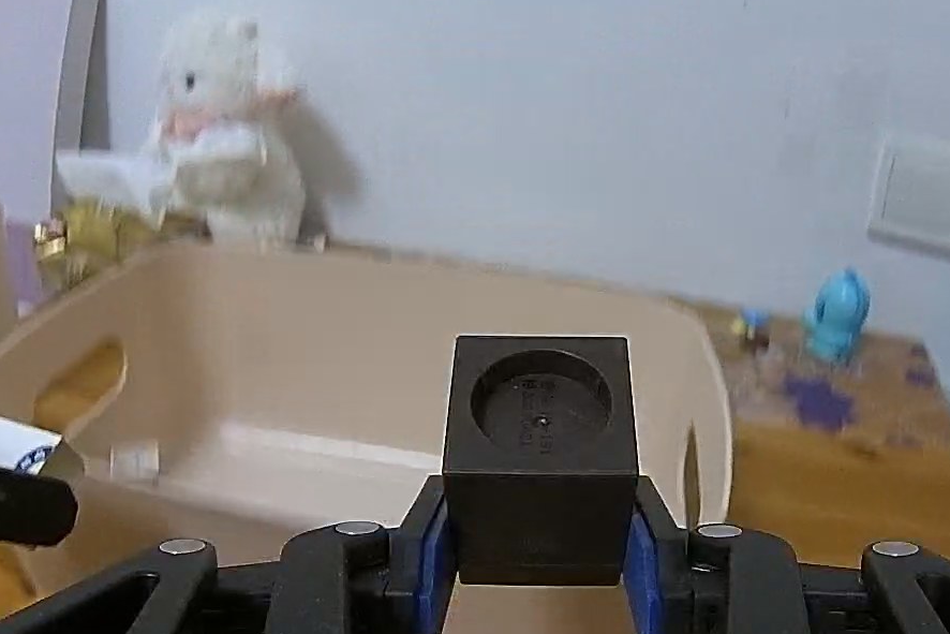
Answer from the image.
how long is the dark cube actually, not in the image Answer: 4.1 cm
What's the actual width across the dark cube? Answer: 2.9 cm
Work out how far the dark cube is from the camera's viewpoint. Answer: 11.6 cm
